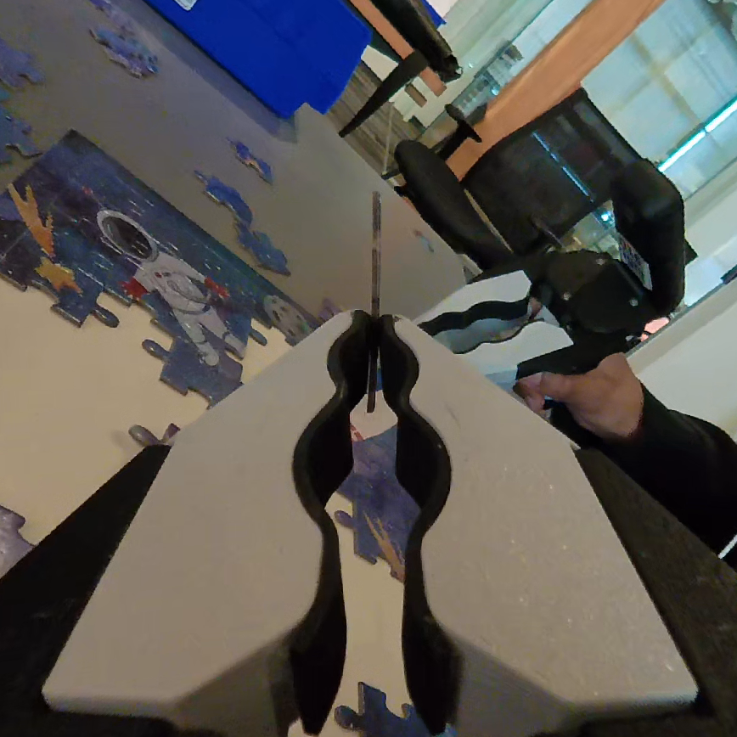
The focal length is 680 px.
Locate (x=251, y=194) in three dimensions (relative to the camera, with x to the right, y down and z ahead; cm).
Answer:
(-7.2, -10.7, 43.3)

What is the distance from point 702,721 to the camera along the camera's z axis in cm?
6.1

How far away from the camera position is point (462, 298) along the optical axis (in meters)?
0.444

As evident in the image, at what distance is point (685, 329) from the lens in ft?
10.390

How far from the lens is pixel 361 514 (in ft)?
0.921

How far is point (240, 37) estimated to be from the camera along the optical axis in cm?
55.0

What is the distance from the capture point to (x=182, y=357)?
0.862ft

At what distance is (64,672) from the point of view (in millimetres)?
66

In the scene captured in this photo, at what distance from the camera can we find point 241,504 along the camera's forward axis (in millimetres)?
86

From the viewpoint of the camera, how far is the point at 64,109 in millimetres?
324
